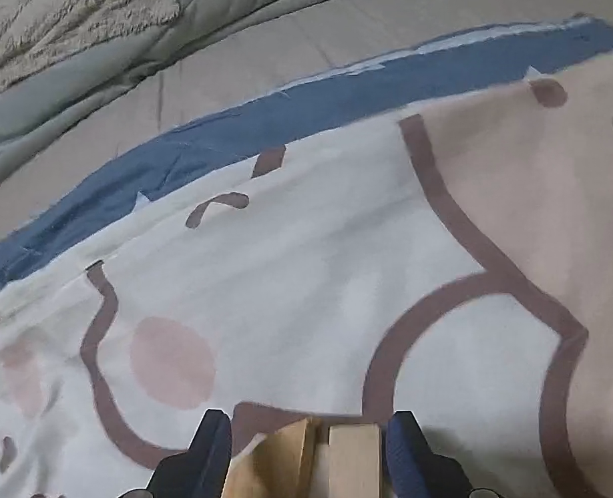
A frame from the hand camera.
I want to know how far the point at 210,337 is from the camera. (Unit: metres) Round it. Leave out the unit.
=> 0.16
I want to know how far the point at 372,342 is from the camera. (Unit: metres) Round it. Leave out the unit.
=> 0.15
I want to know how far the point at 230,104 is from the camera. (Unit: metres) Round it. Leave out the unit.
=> 0.32
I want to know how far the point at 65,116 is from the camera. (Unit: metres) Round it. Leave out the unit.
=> 0.41
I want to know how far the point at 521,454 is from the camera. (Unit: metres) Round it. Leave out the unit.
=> 0.12
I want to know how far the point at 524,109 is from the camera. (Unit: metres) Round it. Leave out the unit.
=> 0.19
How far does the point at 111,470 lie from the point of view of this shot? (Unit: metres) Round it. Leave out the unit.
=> 0.15
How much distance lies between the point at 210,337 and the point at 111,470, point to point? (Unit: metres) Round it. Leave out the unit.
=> 0.08
